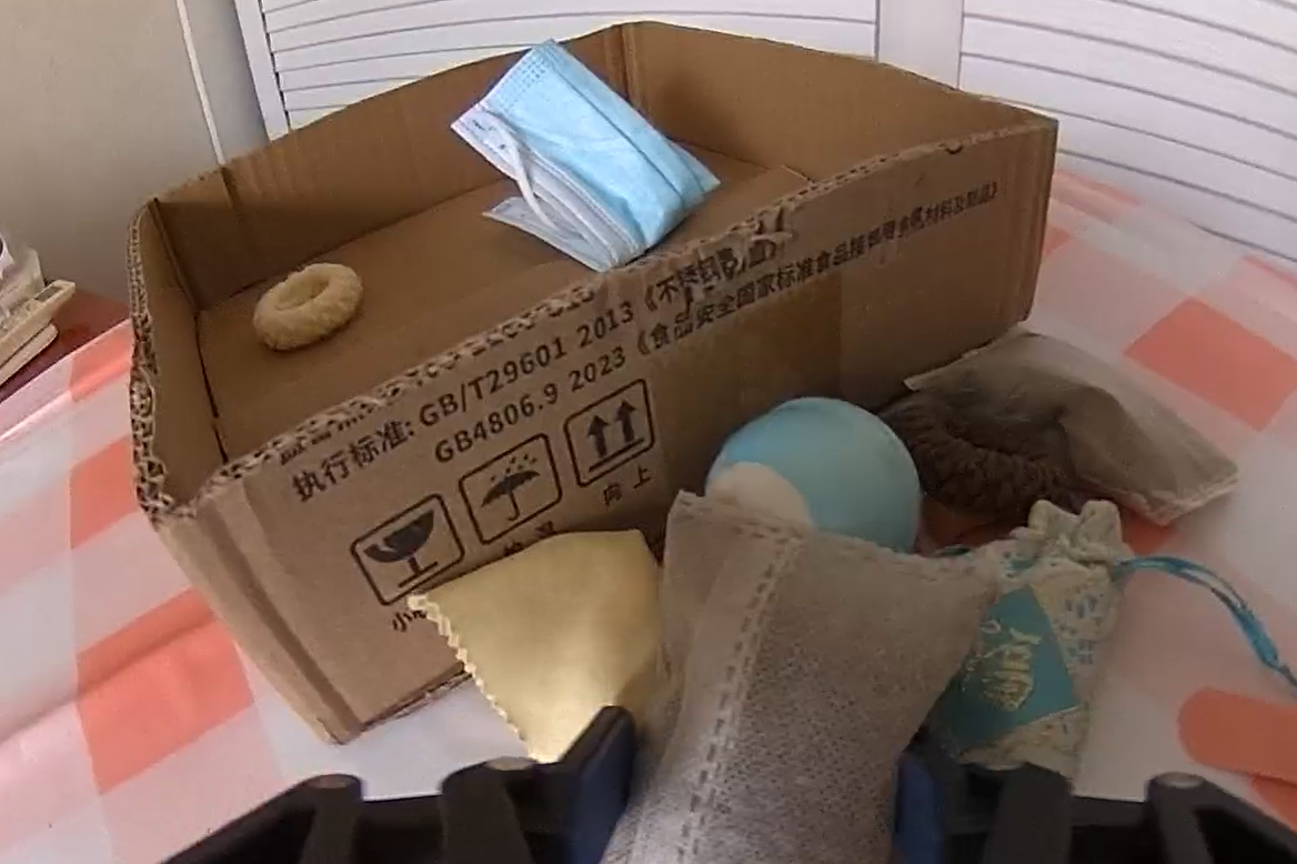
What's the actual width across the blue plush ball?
4.2 centimeters
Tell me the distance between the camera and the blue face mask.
26.4 centimeters
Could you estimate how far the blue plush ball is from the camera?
16.6 centimeters
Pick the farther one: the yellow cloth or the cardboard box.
The cardboard box
